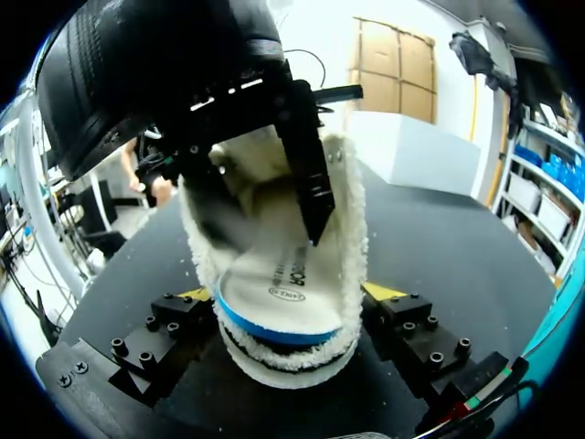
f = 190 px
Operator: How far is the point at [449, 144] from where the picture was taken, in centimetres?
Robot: roughly 30.0 centimetres
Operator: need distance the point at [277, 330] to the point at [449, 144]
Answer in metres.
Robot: roughly 0.464 metres
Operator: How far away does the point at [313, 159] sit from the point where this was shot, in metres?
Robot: roughly 0.097 metres
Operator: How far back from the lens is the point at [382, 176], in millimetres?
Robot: roughly 384 millimetres
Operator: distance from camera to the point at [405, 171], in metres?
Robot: roughly 0.341 metres
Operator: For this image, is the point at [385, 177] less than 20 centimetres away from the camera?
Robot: no
